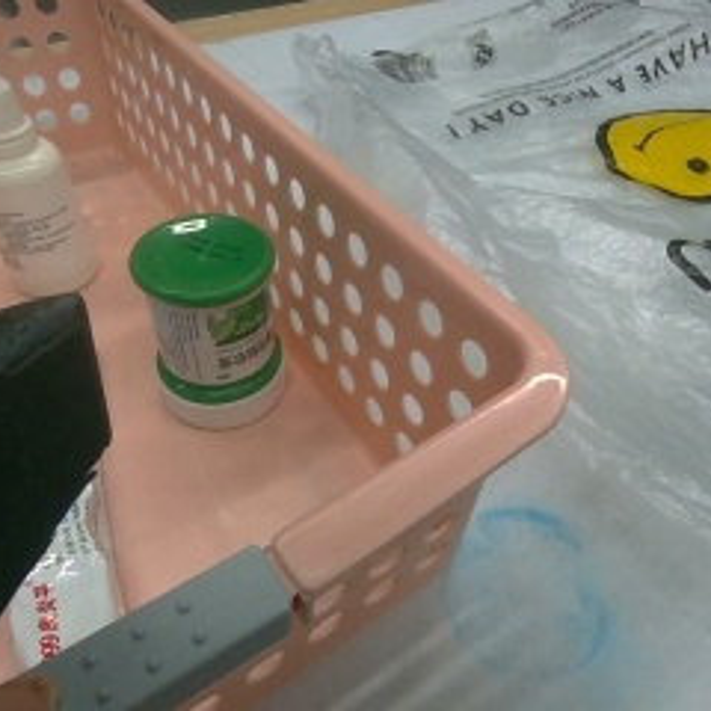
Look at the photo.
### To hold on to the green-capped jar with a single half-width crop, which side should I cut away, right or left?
right

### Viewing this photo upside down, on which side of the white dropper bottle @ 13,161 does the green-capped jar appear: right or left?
left

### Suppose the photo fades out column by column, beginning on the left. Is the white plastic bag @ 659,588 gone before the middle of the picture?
no

